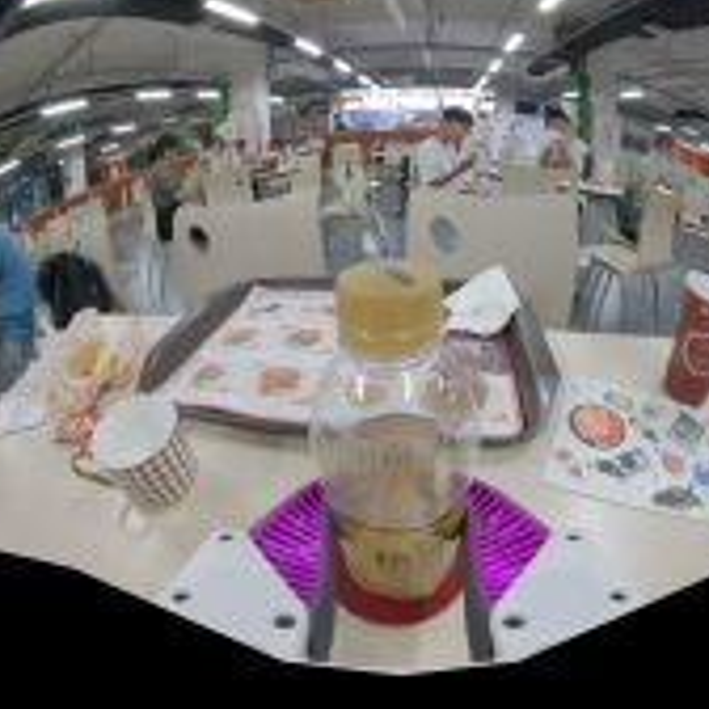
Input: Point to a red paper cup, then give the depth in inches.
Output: column 702, row 343, 8.9in
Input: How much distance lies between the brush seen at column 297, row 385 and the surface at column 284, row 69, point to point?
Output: Not visible
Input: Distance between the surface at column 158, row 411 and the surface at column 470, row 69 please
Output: 312.9in
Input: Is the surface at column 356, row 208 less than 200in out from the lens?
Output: Yes
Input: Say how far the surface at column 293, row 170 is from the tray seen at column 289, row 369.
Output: 100.5in
